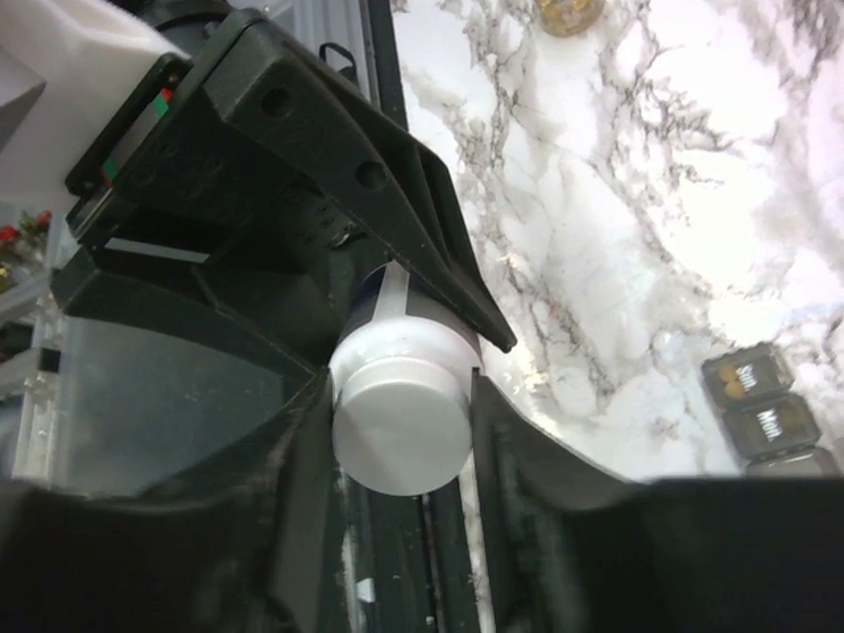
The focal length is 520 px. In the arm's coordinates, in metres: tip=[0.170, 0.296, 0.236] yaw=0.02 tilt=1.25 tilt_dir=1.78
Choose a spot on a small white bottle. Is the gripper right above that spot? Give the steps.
Small white bottle: pixel (405, 356)
Where the gripper would land: (404, 387)
Gap right in the picture: about 0.006 m
Gap up in the picture: about 0.006 m
Picture right, in the arm's axes = (cos(yaw), sin(yaw)) = (cos(0.02), sin(0.02)) = (1.000, 0.020)
Picture up, in the arm's axes = (-sin(yaw), cos(yaw)) = (-0.020, 1.000)
Move = gap right * picture right + gap up * picture up = 0.006 * (1.000, 0.020) + 0.006 * (-0.020, 1.000) = (0.006, 0.006) m
Target = tip + move = (0.170, 0.296) + (0.006, 0.006) = (0.176, 0.302) m
Distance to move = sqrt(0.006^2 + 0.006^2) = 0.008 m
Lined up (within 0.02 m)? 0.008 < 0.02, so yes
